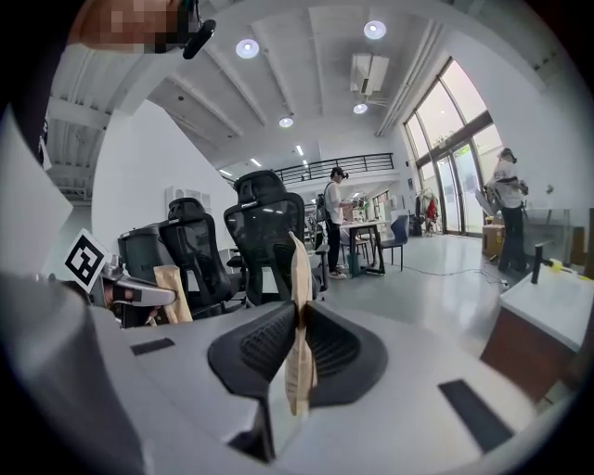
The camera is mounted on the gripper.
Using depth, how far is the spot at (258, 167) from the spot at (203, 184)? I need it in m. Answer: 3.556 m.
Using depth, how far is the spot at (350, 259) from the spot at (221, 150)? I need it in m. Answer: 7.019 m.
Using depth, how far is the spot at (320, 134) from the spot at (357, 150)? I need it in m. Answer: 1.682 m.
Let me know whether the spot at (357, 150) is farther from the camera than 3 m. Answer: Yes.
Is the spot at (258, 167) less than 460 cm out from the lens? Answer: No.
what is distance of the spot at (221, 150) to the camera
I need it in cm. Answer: 539.1 cm.
